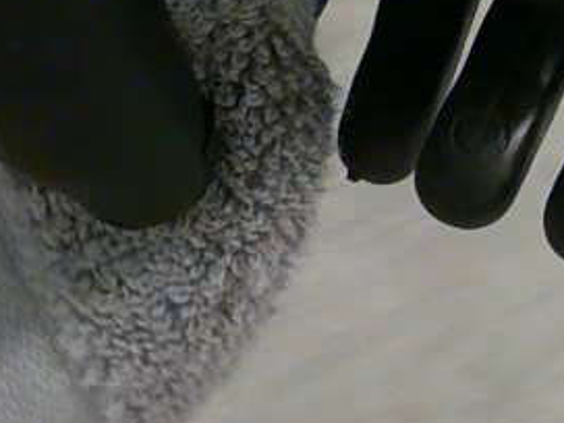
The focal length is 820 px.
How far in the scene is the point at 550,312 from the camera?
0.55 metres

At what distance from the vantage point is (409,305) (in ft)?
1.79

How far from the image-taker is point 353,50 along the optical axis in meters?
0.55

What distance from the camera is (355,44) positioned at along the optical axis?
0.55 meters

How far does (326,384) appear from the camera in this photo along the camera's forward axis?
542mm

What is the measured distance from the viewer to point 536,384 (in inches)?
21.49

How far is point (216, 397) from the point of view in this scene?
1.773ft
